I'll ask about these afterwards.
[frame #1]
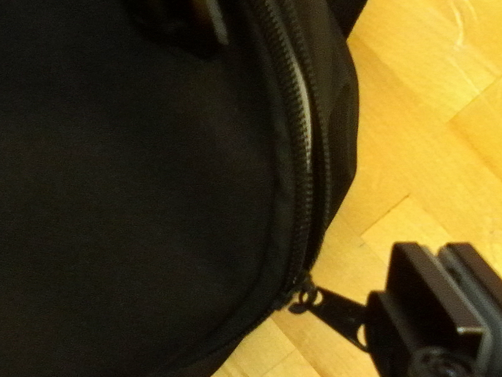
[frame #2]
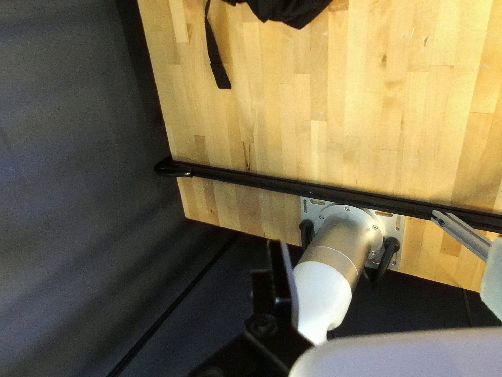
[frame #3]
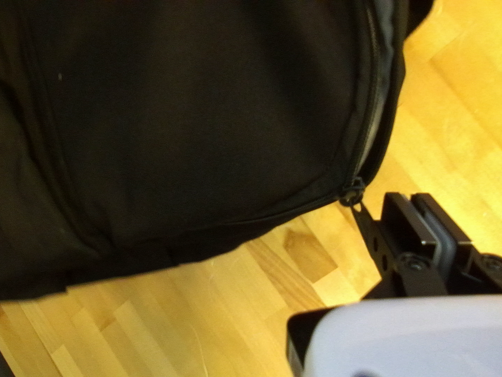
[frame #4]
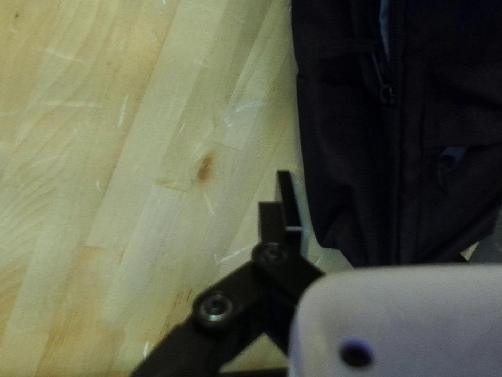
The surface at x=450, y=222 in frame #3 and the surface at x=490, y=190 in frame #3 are 151 mm apart.
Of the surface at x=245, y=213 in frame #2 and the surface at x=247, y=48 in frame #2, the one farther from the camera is the surface at x=245, y=213 in frame #2.
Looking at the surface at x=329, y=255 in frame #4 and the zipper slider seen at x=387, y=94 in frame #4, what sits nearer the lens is the zipper slider seen at x=387, y=94 in frame #4.
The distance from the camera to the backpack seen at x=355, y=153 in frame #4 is 263 mm.
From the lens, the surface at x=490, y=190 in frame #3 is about 248 mm away.
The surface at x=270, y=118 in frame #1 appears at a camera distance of 185 mm.
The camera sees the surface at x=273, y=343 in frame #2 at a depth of 98 mm.
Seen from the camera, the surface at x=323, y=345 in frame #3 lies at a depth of 73 mm.
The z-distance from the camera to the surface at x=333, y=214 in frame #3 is 286 mm.
